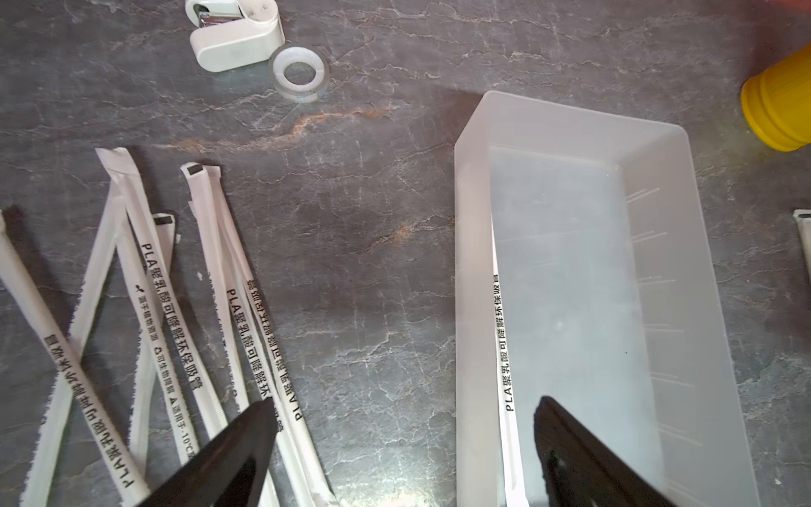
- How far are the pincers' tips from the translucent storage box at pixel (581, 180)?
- Approx. 26 centimetres
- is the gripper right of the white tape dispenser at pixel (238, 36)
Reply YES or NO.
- YES
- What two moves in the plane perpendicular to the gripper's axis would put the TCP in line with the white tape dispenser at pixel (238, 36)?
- Left: 12 centimetres and up: 13 centimetres
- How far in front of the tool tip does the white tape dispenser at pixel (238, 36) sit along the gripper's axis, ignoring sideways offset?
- Approx. 19 centimetres
